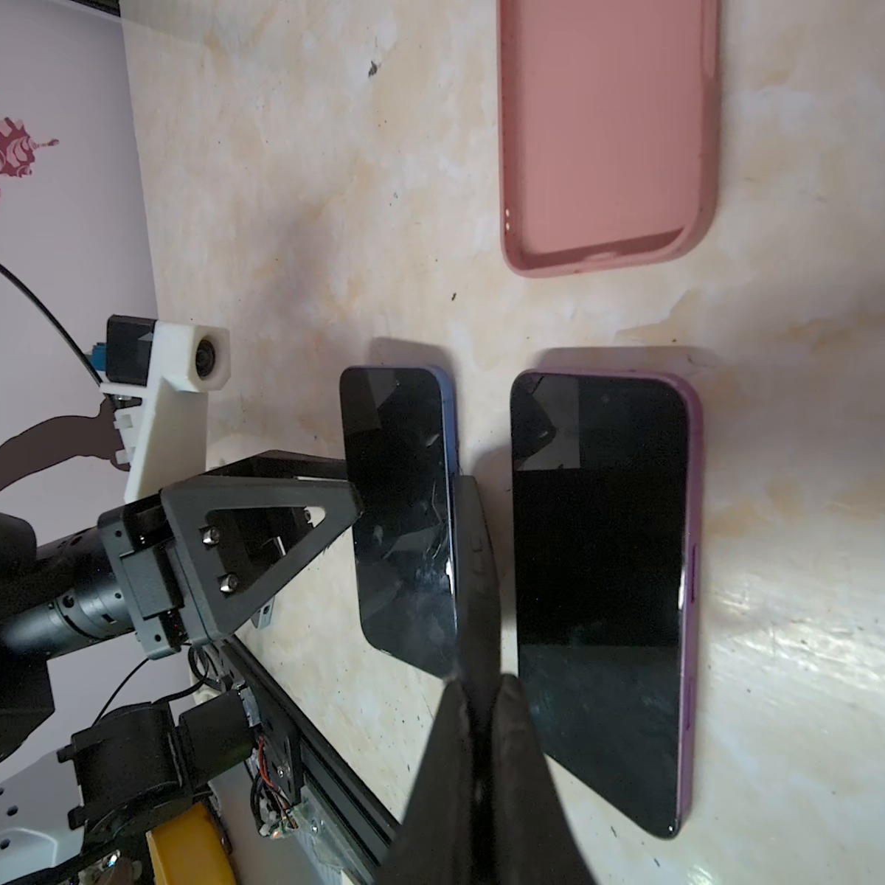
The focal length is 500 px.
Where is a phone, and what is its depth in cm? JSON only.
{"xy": [608, 434], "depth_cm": 15.9}
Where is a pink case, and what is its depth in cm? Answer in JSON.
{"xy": [608, 68], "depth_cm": 15.1}
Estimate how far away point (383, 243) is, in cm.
25.3
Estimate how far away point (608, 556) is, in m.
0.165
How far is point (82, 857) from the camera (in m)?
0.370
